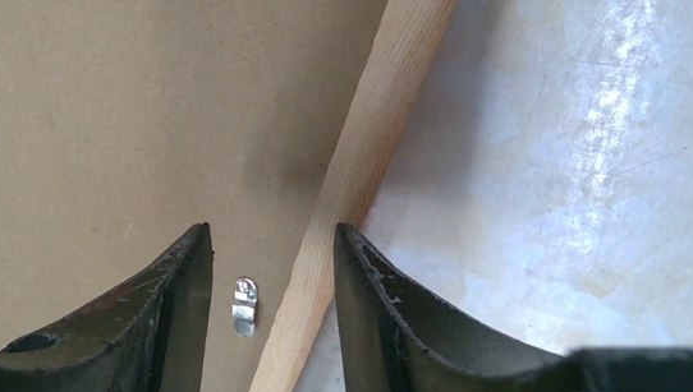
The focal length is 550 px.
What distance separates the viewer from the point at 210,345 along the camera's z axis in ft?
0.69

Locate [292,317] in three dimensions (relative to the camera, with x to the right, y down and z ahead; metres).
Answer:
(-0.019, 0.041, 0.188)

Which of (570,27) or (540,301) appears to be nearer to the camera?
(570,27)

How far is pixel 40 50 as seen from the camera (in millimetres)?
166

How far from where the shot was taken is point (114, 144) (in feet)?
0.58

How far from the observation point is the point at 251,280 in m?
0.19

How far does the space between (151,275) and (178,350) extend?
16mm

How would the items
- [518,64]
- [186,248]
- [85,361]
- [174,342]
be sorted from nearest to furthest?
1. [85,361]
2. [174,342]
3. [186,248]
4. [518,64]

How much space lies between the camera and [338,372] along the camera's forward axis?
209mm

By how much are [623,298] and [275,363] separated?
114 millimetres

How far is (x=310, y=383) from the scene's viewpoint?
216 mm

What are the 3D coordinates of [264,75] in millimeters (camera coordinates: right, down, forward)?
(-24, -34, 153)

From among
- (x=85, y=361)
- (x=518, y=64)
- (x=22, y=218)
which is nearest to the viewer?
(x=85, y=361)

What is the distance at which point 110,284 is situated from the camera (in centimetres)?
21.0

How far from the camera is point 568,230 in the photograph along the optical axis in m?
0.16

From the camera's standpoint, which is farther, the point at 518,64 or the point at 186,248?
the point at 518,64

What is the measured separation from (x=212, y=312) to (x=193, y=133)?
0.07 meters

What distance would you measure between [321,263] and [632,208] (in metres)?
0.09

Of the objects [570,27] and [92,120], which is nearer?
[570,27]

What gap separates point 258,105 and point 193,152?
29 millimetres

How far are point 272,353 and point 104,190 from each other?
8.3cm

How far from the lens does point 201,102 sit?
16.2cm

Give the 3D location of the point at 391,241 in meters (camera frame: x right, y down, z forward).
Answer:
(0.013, 0.014, 0.174)
